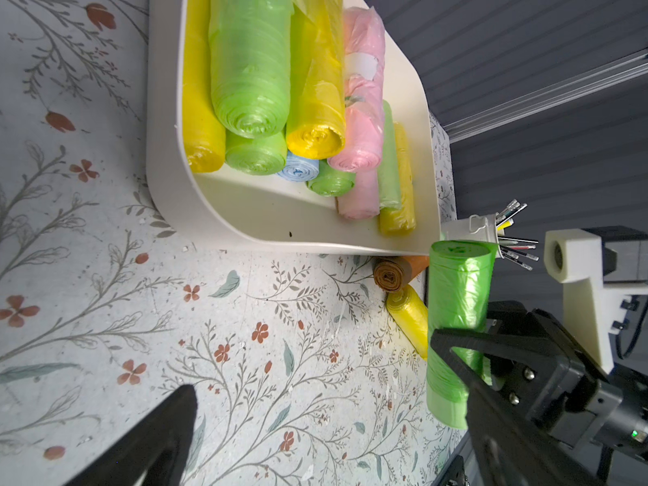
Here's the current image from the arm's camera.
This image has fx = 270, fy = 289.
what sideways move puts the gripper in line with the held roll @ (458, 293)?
right: 9.2 centimeters
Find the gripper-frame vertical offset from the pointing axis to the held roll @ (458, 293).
down: 3.1 centimeters
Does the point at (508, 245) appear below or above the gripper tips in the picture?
above
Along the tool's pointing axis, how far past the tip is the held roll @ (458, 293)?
about 9.6 centimeters
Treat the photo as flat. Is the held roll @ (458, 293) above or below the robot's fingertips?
above
